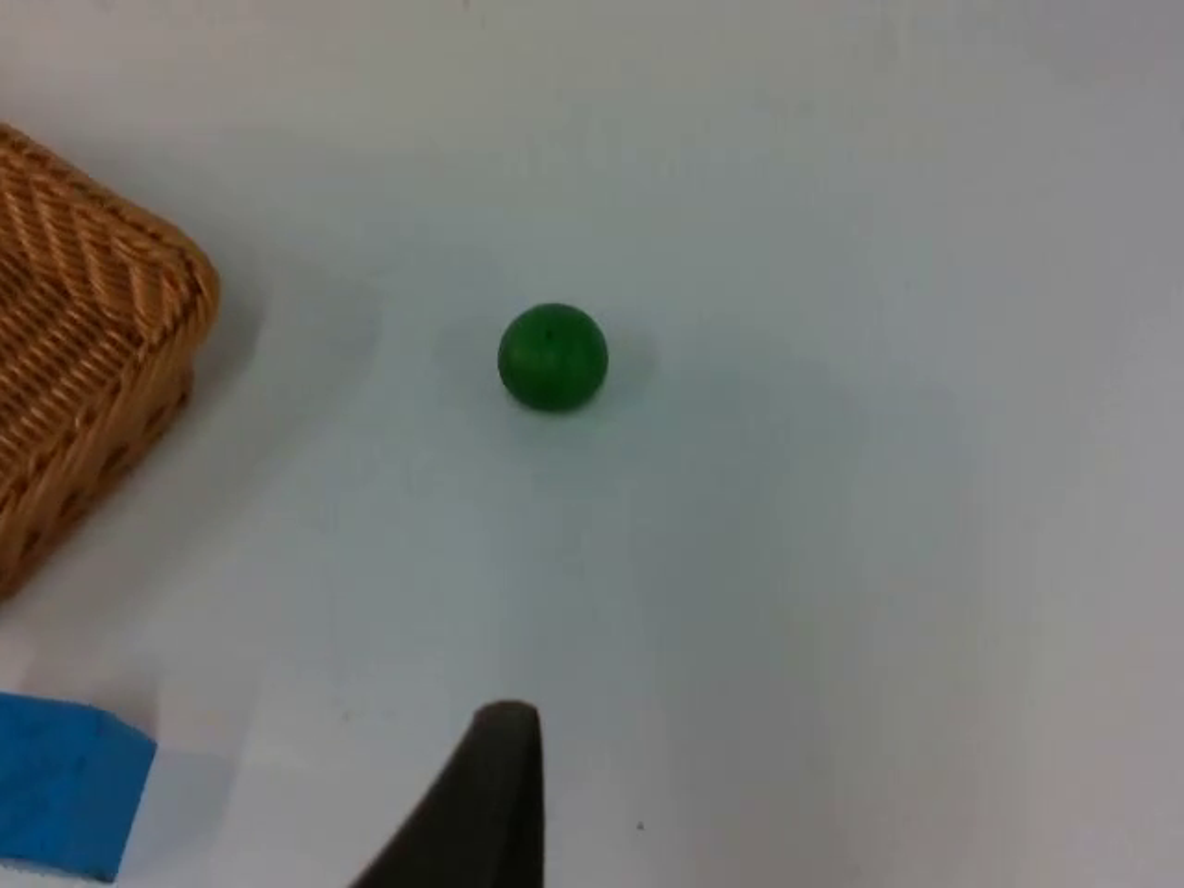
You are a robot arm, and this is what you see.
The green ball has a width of 0.044 m.
